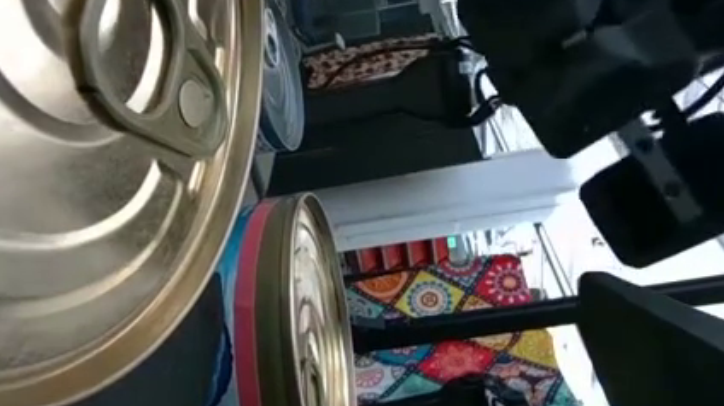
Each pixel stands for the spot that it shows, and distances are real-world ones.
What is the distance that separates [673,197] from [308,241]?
15.4 cm

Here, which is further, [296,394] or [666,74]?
[666,74]

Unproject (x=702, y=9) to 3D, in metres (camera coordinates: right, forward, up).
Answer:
(0.127, 0.206, 0.072)

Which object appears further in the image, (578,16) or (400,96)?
(400,96)

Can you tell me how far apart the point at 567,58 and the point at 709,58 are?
70 millimetres

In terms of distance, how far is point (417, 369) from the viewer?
2.842m

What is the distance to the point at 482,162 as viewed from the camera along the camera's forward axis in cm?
429.4

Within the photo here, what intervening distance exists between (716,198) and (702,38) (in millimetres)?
61

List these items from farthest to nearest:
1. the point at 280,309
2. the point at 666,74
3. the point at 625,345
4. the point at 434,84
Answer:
1. the point at 434,84
2. the point at 666,74
3. the point at 280,309
4. the point at 625,345

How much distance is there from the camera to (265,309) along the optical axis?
11.3 cm

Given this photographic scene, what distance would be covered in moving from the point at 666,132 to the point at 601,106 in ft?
0.166

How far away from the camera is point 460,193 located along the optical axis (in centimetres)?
412.9

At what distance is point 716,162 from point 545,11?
0.304 feet

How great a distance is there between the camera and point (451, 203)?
4078 millimetres

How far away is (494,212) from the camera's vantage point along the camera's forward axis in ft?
12.984

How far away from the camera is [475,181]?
4.184 metres

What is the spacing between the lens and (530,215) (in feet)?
12.873

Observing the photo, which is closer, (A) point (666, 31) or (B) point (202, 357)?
(B) point (202, 357)

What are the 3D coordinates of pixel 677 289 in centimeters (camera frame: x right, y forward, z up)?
(43.1, 76.0, -11.8)

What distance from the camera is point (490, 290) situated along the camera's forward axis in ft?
10.388

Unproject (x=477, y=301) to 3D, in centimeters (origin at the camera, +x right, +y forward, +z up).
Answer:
(65.4, 316.4, -55.8)

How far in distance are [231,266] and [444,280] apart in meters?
3.162

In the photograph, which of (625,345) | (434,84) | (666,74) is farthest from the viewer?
(434,84)
